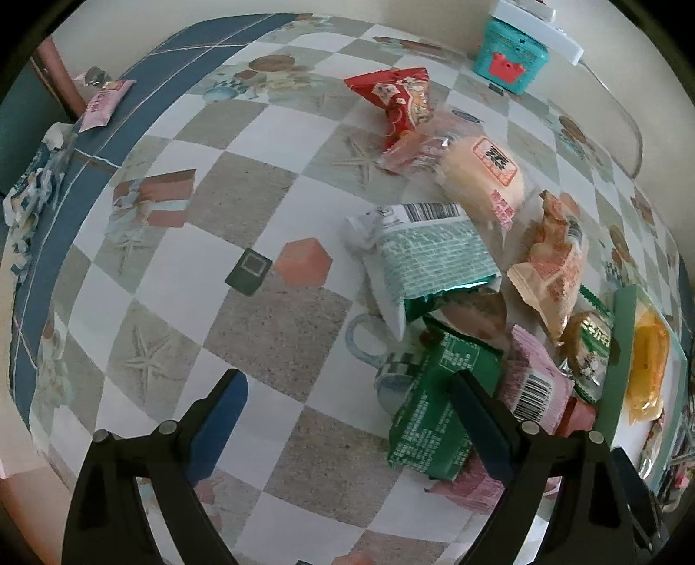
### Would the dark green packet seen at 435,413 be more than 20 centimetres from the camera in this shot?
no

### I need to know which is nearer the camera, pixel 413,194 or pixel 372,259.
pixel 372,259

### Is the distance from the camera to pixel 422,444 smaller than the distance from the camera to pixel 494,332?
yes

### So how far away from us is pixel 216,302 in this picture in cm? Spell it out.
fourteen centimetres

